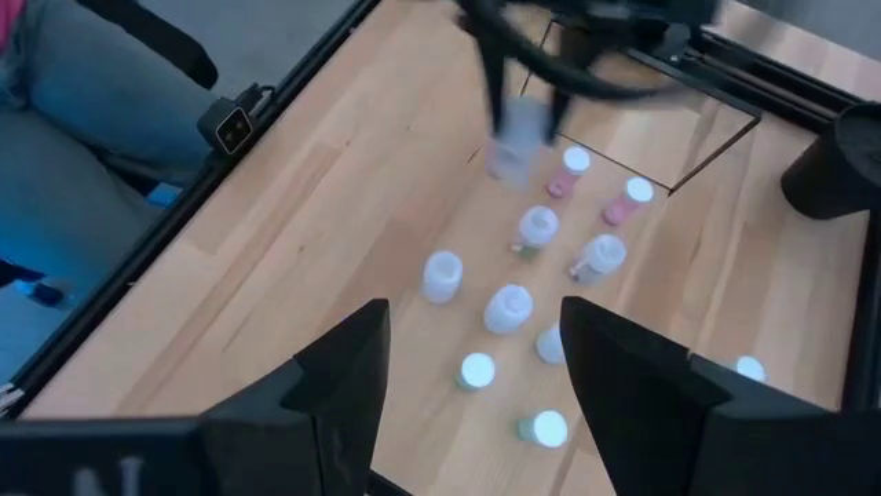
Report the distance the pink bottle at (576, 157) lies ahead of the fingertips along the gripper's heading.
34.9 centimeters.
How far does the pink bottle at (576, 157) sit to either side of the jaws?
Roughly 12.5 centimeters to the right.
